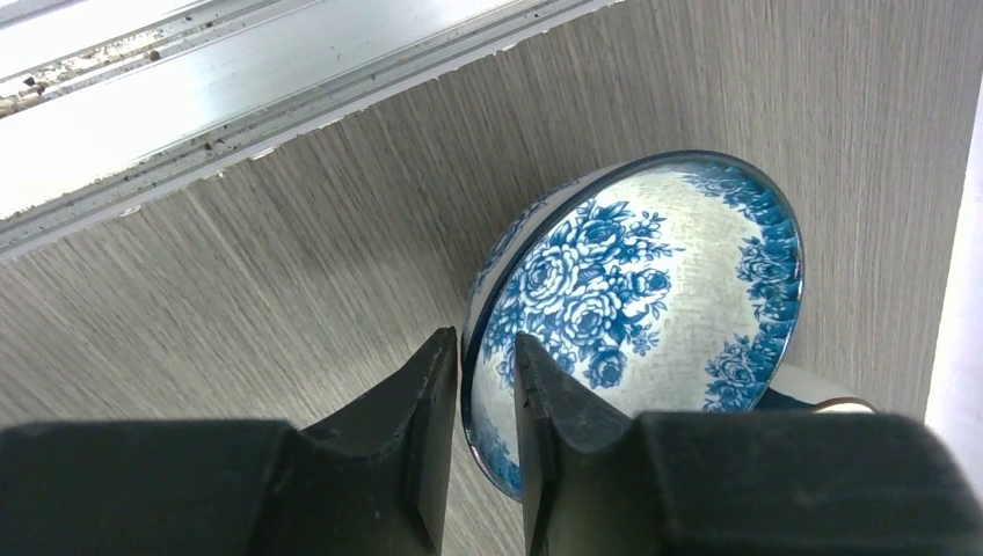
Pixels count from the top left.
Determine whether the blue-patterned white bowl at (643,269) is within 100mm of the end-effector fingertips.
yes
